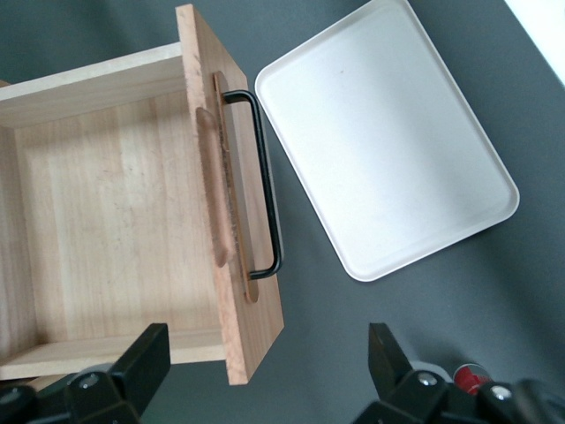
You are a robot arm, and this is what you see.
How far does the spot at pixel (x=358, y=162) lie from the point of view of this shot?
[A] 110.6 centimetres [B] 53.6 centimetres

B

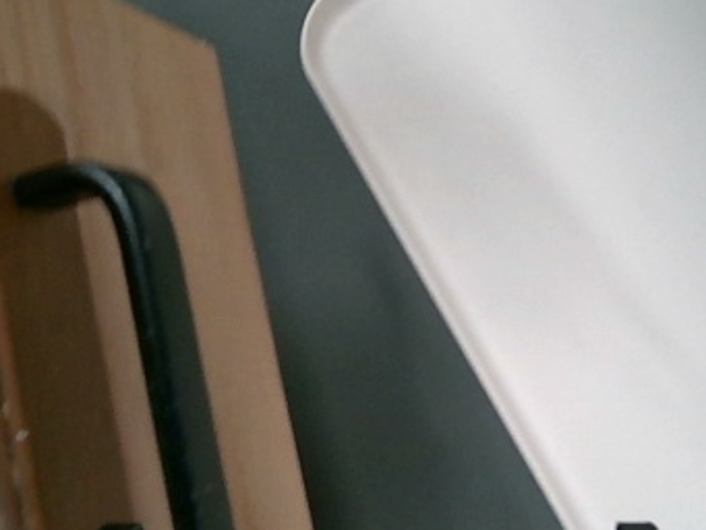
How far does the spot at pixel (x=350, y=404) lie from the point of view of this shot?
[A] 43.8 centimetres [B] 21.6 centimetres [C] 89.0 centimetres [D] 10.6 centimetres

A

